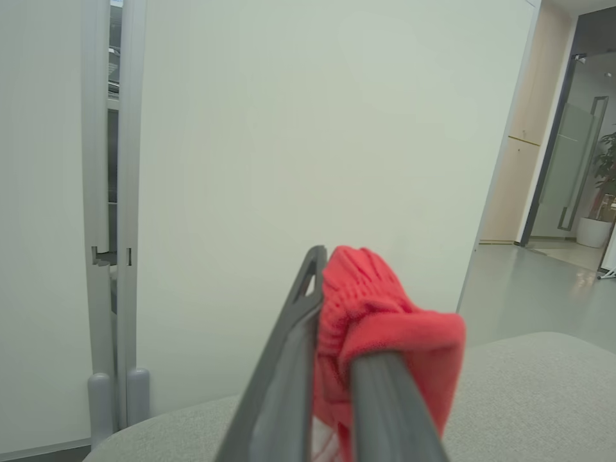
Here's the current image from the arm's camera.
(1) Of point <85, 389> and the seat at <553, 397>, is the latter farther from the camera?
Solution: no
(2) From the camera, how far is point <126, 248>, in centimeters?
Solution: Maybe 61.3 cm.
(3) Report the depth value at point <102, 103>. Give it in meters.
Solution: 0.538 m from the camera.
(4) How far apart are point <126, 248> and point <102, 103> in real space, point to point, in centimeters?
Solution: 26.1 cm or so.
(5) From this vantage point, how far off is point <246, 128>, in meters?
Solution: About 0.638 m from the camera.
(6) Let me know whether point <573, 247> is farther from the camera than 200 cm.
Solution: yes
